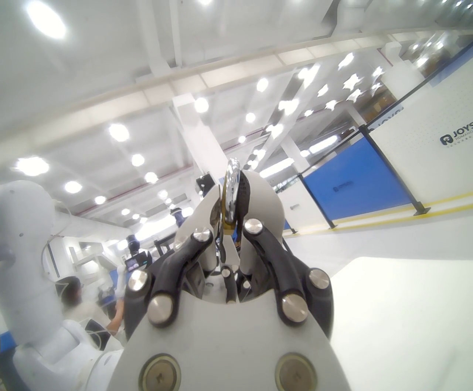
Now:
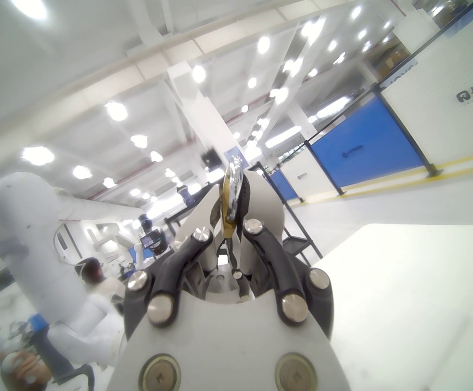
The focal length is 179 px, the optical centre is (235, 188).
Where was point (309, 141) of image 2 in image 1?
[302, 174]
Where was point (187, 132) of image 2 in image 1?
[185, 157]
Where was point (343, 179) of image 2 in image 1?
[334, 212]
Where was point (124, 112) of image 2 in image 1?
[126, 133]
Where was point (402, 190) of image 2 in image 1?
[391, 226]
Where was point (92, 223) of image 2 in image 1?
[76, 241]
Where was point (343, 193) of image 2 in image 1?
[334, 226]
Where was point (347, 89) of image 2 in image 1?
[338, 129]
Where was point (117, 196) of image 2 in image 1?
[106, 214]
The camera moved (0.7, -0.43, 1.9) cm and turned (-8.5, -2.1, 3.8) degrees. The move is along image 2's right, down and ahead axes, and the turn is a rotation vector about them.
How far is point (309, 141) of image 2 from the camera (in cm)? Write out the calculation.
Same point in image 1: (302, 174)
Lens distortion: small
Without the rotation = (302, 174) rotated by (8.5, 2.1, -3.8) degrees = (309, 141)
Shift in x = 309 - 309 = 0 px, too small to triangulate
Depth ≈ 326.0 cm
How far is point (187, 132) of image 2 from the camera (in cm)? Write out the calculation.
Same point in image 1: (185, 157)
Lens distortion: small
Without the rotation = (185, 157) rotated by (8.5, 2.1, -3.8) degrees = (187, 133)
Shift in y = 133 - 132 = 1 px, too small to triangulate
Depth ≈ 671.1 cm
